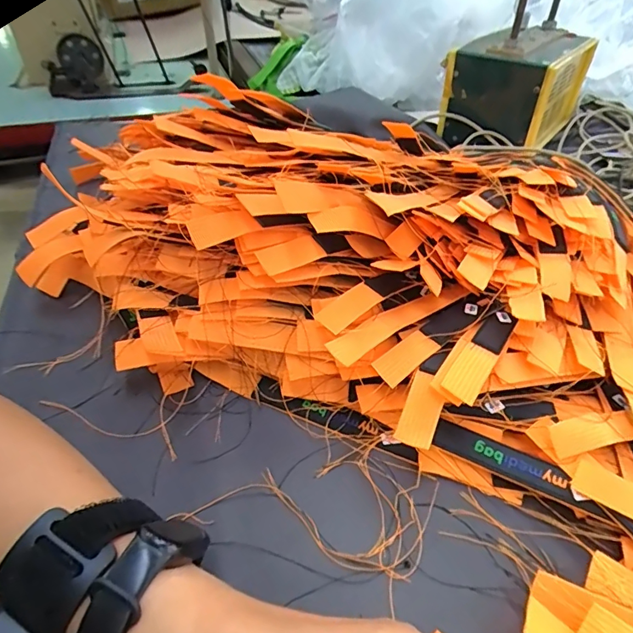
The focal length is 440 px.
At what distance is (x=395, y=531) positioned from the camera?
242mm

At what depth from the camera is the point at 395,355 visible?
0.270 meters

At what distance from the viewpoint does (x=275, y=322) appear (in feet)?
0.935

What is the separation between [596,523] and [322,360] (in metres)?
0.181

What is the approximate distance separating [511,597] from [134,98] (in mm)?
910

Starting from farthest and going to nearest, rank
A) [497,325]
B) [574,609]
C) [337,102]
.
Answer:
[337,102], [497,325], [574,609]

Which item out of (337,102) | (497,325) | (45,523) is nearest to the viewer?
(45,523)

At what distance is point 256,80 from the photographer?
765 mm

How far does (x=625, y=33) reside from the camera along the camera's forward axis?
662mm

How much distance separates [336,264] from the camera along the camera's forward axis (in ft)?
0.968

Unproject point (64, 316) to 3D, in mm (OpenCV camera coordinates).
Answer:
(-192, 0, 339)

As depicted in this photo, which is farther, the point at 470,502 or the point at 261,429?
the point at 261,429

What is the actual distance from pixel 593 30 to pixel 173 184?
687 millimetres

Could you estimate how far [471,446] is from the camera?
0.881 ft

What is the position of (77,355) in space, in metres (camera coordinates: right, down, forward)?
(-0.168, 0.028, 0.311)

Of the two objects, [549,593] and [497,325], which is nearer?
[549,593]

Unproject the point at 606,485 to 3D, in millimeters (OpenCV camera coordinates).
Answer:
(164, 95, 244)

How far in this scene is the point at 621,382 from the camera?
285 millimetres

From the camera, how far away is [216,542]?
232 millimetres

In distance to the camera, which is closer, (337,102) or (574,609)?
(574,609)

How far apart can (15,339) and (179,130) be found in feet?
0.676

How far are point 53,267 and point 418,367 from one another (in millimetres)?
273

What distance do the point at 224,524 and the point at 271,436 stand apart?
0.059 meters
